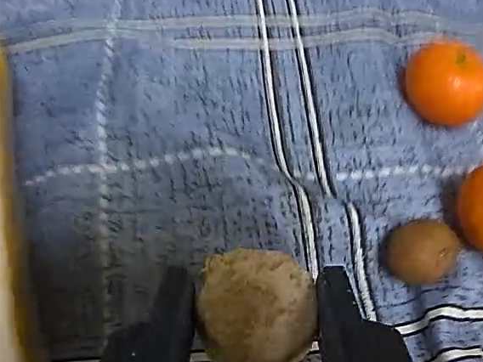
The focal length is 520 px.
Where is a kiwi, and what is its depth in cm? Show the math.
Pixel: (422, 250)
Endpoints: (422, 218), (422, 285)
Apparent size = 285 − 218 = 67 px
Real size ≈ 2.1 cm
Depth = focal length × real size ÷ apparent size = 520 × 2.1 ÷ 67 = 16.3 cm
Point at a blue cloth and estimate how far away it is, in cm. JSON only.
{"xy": [173, 50], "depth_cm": 22.1}
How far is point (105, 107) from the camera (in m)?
0.197
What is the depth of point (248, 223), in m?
0.173
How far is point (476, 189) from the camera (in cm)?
16.4
